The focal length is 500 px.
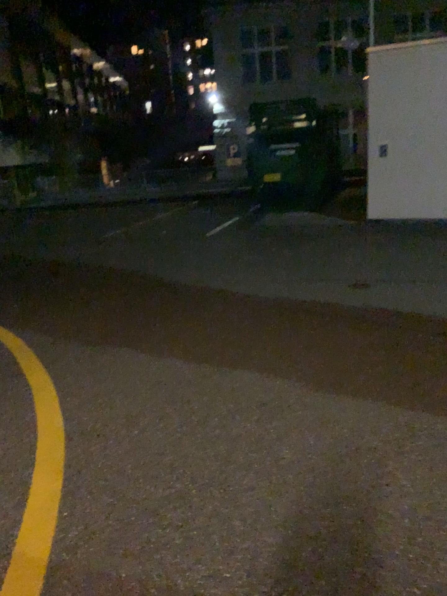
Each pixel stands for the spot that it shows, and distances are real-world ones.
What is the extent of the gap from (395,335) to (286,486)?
7.62 feet

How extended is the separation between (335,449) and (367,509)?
0.49 m

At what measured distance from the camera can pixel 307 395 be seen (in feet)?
10.8

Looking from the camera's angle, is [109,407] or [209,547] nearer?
[209,547]

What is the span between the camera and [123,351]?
4312mm

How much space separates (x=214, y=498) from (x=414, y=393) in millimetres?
1594

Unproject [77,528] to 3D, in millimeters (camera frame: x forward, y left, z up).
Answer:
(2174, 638, -1037)

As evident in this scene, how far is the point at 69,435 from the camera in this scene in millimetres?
2971

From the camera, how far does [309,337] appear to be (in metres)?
4.37

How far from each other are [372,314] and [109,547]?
3514mm

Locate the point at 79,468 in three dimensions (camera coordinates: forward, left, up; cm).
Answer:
(262, 76, -93)

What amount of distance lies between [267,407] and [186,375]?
0.81 metres

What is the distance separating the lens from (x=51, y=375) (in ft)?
12.9

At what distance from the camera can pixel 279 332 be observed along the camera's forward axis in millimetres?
4539

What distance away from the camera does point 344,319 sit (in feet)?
15.8

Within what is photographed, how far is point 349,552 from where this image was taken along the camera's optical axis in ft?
6.33

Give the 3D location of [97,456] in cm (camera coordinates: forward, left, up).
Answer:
(272, 68, -90)

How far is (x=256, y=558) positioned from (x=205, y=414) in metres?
1.24

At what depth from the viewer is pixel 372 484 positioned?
2324mm
